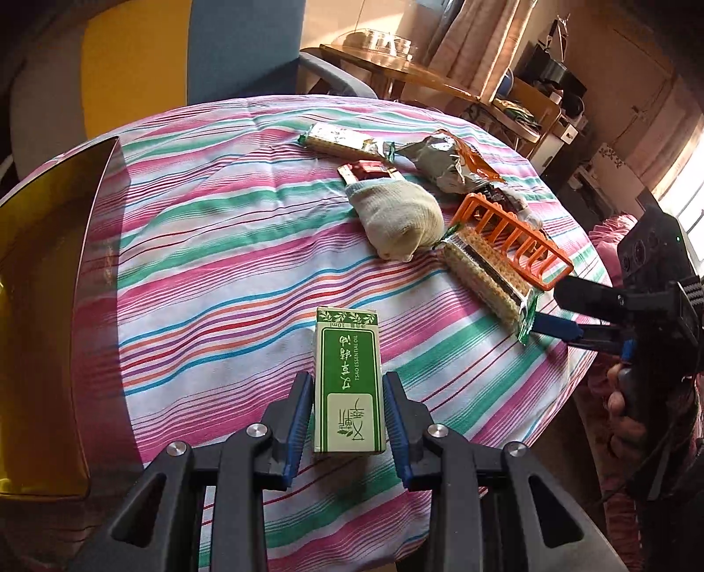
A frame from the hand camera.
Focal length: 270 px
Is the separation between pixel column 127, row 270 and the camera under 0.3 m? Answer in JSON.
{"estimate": true}

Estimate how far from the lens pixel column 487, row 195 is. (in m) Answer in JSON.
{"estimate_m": 0.238}

